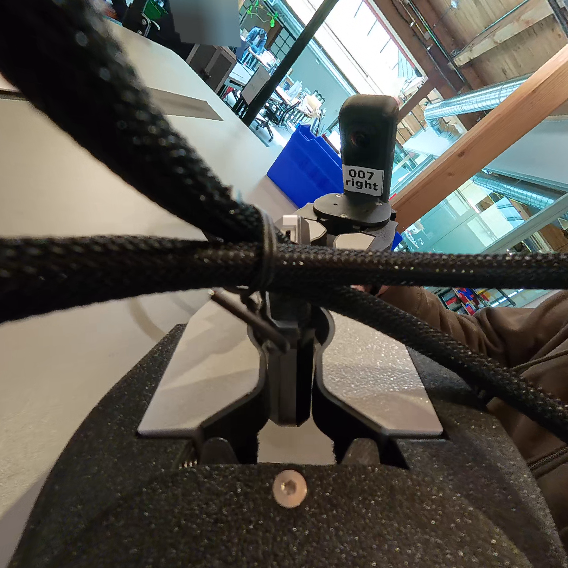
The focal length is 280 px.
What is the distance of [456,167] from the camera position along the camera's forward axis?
160.1 centimetres

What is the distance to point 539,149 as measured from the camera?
335.1 centimetres

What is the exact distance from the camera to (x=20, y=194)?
16.5 centimetres

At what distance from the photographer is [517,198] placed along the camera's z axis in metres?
3.949

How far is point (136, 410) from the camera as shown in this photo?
0.219ft

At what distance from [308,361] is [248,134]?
65.3 centimetres

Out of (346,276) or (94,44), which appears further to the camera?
(346,276)

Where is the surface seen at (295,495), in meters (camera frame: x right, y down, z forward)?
(0.002, 0.038, 0.049)

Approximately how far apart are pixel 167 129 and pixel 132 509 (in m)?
0.062

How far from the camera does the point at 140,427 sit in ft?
0.207

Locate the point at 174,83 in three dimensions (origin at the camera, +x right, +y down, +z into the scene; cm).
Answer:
(-18.0, -33.3, 49.6)

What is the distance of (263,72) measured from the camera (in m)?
2.678

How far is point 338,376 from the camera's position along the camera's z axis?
74mm

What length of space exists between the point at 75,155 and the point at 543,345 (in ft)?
1.621

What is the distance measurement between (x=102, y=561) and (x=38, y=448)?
0.296 feet

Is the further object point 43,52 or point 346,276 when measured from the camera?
point 346,276

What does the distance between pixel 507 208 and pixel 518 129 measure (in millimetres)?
3655

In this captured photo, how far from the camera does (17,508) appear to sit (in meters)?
0.091

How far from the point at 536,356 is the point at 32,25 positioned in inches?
17.24

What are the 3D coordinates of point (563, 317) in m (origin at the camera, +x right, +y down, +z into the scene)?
(0.317, 0.038, 0.310)
